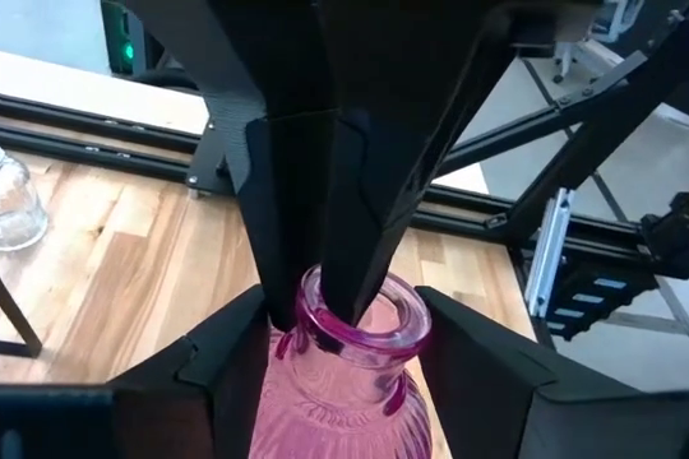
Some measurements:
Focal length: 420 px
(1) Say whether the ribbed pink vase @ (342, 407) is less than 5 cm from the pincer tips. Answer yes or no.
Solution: yes
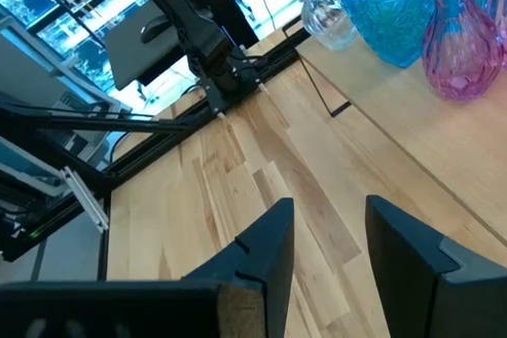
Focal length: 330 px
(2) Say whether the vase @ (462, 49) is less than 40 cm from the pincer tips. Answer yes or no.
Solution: yes
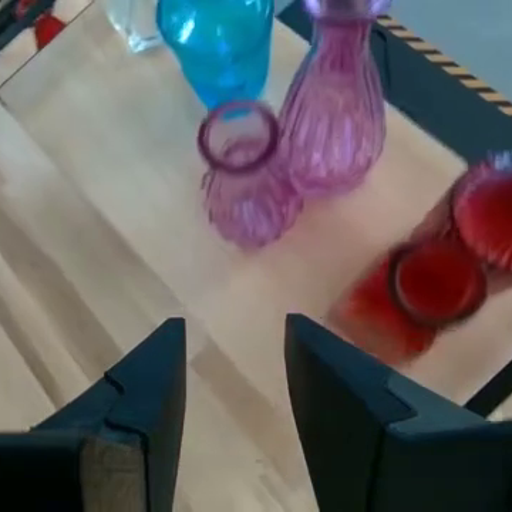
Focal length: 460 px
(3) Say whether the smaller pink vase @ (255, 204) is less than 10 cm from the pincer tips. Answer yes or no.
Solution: no
